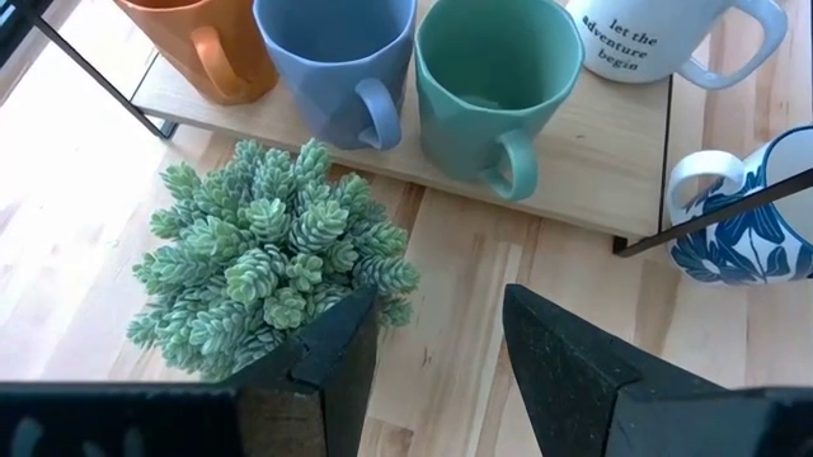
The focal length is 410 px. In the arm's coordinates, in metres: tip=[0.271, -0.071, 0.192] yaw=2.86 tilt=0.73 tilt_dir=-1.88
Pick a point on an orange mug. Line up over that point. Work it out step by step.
Orange mug: pixel (201, 32)
Going straight down, the gripper lands at: (419, 362)
Offset right in the image ≈ -0.125 m
Offset up in the image ≈ 0.167 m
Image right, in the arm's axes = (cos(yaw), sin(yaw)) = (cos(2.86), sin(2.86)) = (-0.961, 0.278)
Image up, in the arm's axes = (-sin(yaw), cos(yaw)) = (-0.278, -0.961)
Move = offset right * image right + offset up * image up = -0.125 * (-0.961, 0.278) + 0.167 * (-0.278, -0.961) = (0.074, -0.195) m
Target = tip + move = (0.271, -0.071) + (0.074, -0.195) = (0.345, -0.266) m
Length of the move = sqrt(0.074^2 + (-0.195)^2) = 0.209 m
Lined up to begin with (within 0.02 m)? 0.209 >= 0.02, so no
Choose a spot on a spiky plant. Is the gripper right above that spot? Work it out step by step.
Spiky plant: pixel (286, 239)
Going straight down, the gripper lands at: (419, 362)
Offset right in the image ≈ -0.066 m
Offset up in the image ≈ 0.046 m
Image right, in the arm's axes = (cos(yaw), sin(yaw)) = (cos(2.86), sin(2.86)) = (-0.961, 0.278)
Image up, in the arm's axes = (-sin(yaw), cos(yaw)) = (-0.278, -0.961)
Move = offset right * image right + offset up * image up = -0.066 * (-0.961, 0.278) + 0.046 * (-0.278, -0.961) = (0.051, -0.063) m
Target = tip + move = (0.271, -0.071) + (0.051, -0.063) = (0.322, -0.134) m
Length of the move = sqrt(0.051^2 + (-0.063)^2) = 0.081 m
Lined up (within 0.02 m)? 0.081 >= 0.02, so no
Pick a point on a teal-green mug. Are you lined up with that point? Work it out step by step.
Teal-green mug: pixel (498, 50)
Going straight down, the gripper lands at: (419, 362)
Offset right in the image ≈ 0.049 m
Offset up in the image ≈ 0.185 m
Image right, in the arm's axes = (cos(yaw), sin(yaw)) = (cos(2.86), sin(2.86)) = (-0.961, 0.278)
Image up, in the arm's axes = (-sin(yaw), cos(yaw)) = (-0.278, -0.961)
Move = offset right * image right + offset up * image up = 0.049 * (-0.961, 0.278) + 0.185 * (-0.278, -0.961) = (-0.099, -0.164) m
Target = tip + move = (0.271, -0.071) + (-0.099, -0.164) = (0.172, -0.235) m
Length of the move = sqrt((-0.099)^2 + (-0.164)^2) = 0.192 m
Lined up (within 0.02 m)? 0.192 >= 0.02, so no
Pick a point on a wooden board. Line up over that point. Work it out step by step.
Wooden board: pixel (602, 139)
Going straight down, the gripper lands at: (419, 362)
Offset right in the image ≈ 0.138 m
Offset up in the image ≈ 0.156 m
Image right, in the arm's axes = (cos(yaw), sin(yaw)) = (cos(2.86), sin(2.86)) = (-0.961, 0.278)
Image up, in the arm's axes = (-sin(yaw), cos(yaw)) = (-0.278, -0.961)
Move = offset right * image right + offset up * image up = 0.138 * (-0.961, 0.278) + 0.156 * (-0.278, -0.961) = (-0.176, -0.112) m
Target = tip + move = (0.271, -0.071) + (-0.176, -0.112) = (0.095, -0.183) m
Length of the move = sqrt((-0.176)^2 + (-0.112)^2) = 0.209 m
Lined up to begin with (within 0.02 m)? 0.209 >= 0.02, so no
